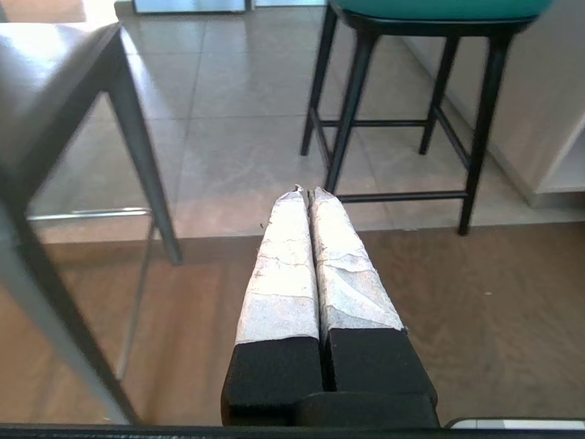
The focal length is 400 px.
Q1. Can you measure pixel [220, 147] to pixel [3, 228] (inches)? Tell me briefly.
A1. Taking depth into account, pixel [220, 147] and pixel [3, 228] are 42.2 inches apart.

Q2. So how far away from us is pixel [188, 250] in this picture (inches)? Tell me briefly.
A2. The distance between the lens and pixel [188, 250] is 40.1 inches.

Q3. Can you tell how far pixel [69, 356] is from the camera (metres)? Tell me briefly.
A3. Pixel [69, 356] appears at a camera distance of 0.455 metres.

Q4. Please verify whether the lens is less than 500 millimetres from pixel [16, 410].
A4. nope

